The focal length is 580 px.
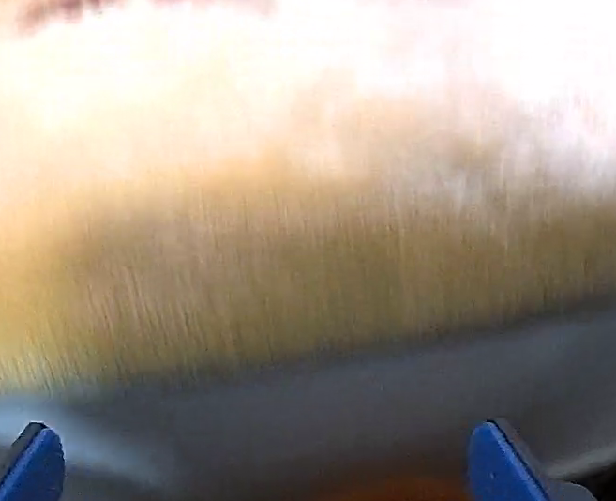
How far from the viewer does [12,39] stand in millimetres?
247

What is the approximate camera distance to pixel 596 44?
0.26 meters

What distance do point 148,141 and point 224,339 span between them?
65 mm

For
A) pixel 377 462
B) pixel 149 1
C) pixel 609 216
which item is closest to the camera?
pixel 609 216

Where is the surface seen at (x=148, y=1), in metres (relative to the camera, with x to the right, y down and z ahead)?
(-0.087, -0.141, 0.296)

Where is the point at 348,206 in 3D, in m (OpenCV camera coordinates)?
(0.012, -0.013, 0.168)

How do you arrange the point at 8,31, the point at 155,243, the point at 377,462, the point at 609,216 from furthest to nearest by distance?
the point at 377,462 → the point at 8,31 → the point at 609,216 → the point at 155,243

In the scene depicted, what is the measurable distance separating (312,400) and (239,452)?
2.51 inches

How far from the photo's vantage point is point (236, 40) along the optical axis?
0.750 ft

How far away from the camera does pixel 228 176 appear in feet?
0.55

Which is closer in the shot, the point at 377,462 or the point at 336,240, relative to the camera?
the point at 336,240

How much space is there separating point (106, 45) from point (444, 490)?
0.32 m

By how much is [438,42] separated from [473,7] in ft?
0.39

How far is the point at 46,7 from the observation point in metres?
0.29

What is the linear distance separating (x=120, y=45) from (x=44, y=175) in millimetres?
96

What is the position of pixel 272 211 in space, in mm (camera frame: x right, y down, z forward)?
(-10, -11, 165)

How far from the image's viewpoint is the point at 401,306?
18.0cm

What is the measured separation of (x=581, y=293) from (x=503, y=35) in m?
0.13

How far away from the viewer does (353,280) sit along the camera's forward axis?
0.564ft

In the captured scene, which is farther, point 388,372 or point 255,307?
point 388,372

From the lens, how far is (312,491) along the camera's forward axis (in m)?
0.38

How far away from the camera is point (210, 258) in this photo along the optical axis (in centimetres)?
16.1

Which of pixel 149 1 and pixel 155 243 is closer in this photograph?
pixel 155 243
